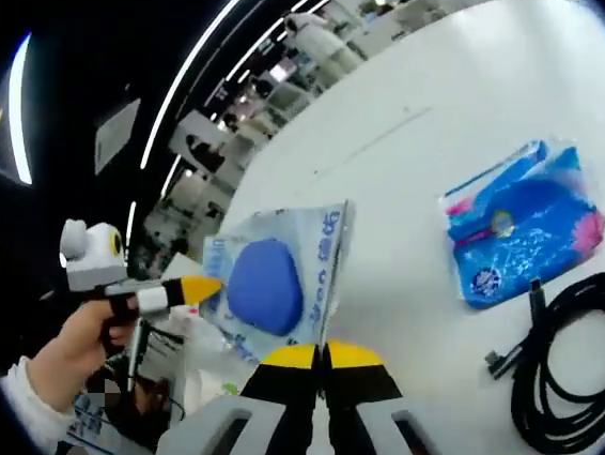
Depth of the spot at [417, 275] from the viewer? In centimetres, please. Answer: 16.7 centimetres
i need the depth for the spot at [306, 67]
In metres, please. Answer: 2.530 metres
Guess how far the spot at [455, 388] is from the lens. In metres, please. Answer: 0.094 metres
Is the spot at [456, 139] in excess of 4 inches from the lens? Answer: yes
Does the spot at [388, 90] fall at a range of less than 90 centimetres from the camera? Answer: yes
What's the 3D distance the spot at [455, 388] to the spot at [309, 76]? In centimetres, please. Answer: 325.8 centimetres
